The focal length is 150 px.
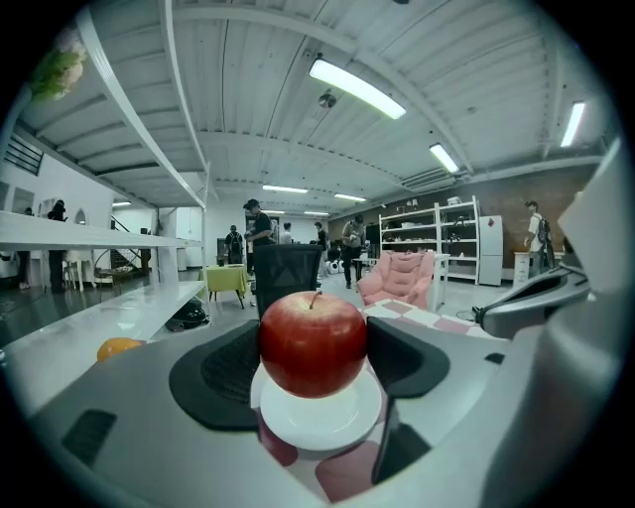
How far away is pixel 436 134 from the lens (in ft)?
5.813

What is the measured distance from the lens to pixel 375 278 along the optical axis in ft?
4.994

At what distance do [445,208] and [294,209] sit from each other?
4.533 metres

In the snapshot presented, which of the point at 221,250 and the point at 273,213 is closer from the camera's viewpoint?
the point at 221,250

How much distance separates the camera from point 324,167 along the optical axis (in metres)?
3.200

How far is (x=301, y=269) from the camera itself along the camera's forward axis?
1071mm

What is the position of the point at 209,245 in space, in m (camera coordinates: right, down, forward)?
(-3.113, -0.151, 3.838)

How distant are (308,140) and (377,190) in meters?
3.230

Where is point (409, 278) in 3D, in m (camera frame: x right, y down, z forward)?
(0.956, 0.285, 1.391)

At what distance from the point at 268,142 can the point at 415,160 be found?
3.095m

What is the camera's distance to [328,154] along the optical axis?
8.760 ft

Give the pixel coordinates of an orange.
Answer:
(119, 347)

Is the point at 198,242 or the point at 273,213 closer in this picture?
the point at 198,242

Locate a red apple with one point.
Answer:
(312, 341)

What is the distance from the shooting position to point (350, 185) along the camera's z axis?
428.6cm

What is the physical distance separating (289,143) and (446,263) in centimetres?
323.4

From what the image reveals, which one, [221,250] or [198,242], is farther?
[221,250]

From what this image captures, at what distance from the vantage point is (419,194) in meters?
4.017

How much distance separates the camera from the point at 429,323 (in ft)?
0.908
